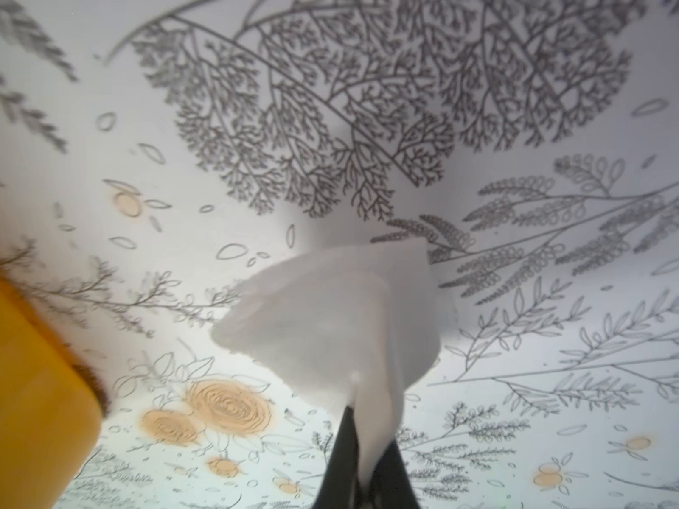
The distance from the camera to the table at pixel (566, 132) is 6.3 centimeters.
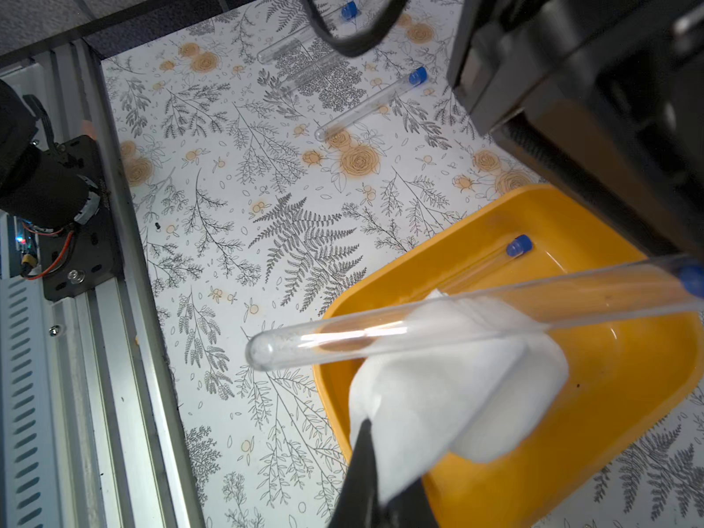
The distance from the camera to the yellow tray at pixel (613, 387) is 21.0 centimeters.
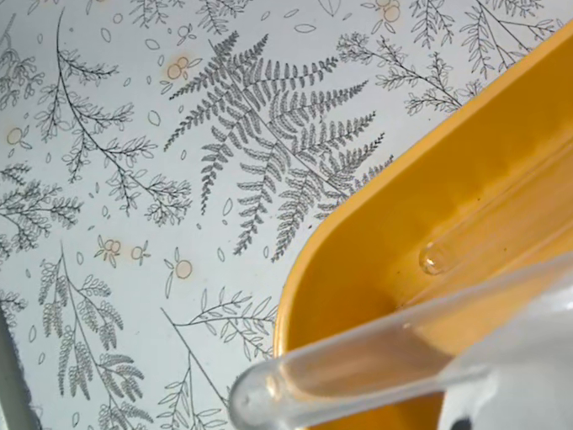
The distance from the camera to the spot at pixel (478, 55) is 24.0 centimeters.
